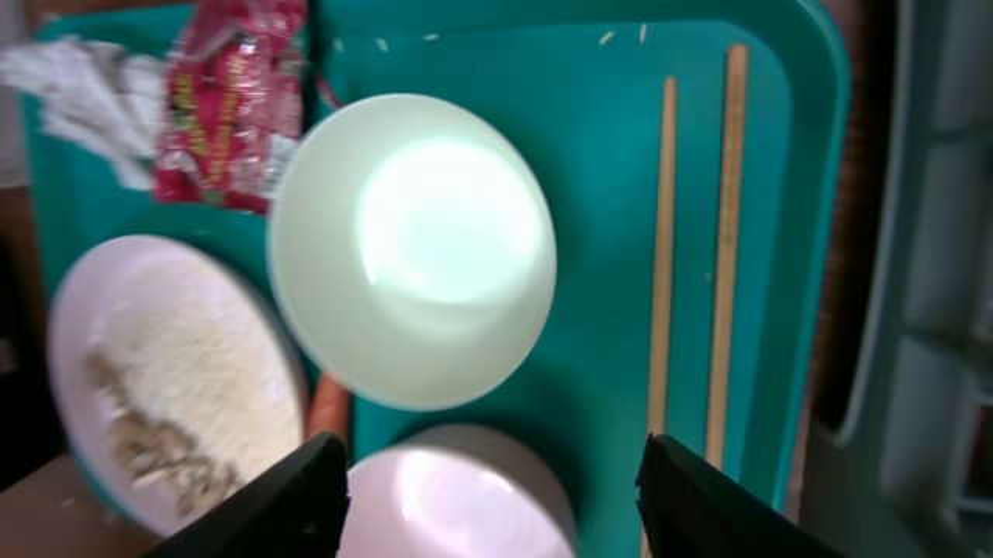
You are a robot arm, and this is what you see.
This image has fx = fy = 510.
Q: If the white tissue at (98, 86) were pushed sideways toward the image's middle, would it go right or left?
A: Right
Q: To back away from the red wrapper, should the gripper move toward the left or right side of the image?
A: Right
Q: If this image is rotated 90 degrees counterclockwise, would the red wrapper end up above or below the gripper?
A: Below
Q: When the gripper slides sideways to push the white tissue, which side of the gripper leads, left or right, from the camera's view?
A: Left
